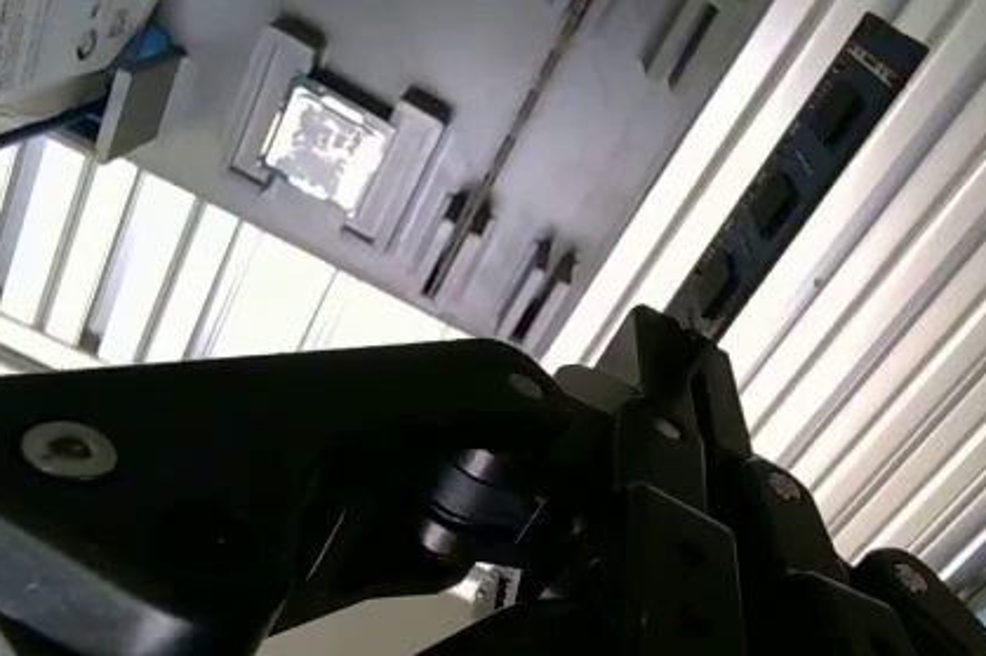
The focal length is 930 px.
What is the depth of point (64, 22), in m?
0.25
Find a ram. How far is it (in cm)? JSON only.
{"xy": [796, 165], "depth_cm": 14.3}
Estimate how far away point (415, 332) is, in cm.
37.3
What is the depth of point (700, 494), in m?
0.11
